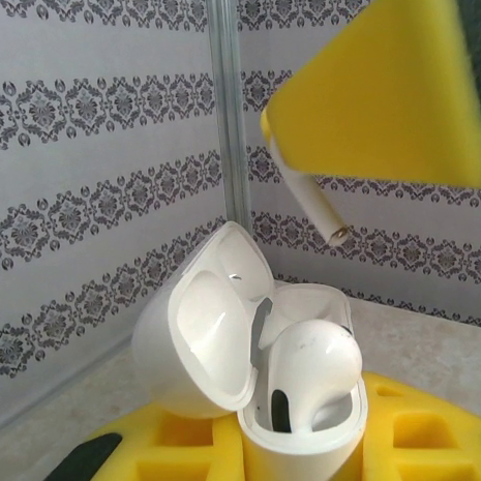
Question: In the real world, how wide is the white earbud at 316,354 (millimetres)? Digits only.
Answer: 17

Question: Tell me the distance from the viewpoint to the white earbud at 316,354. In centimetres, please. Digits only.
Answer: 7.5

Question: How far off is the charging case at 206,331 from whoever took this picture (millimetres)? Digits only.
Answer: 77

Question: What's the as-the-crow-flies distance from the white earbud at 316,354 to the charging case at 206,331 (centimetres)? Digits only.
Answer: 2.1

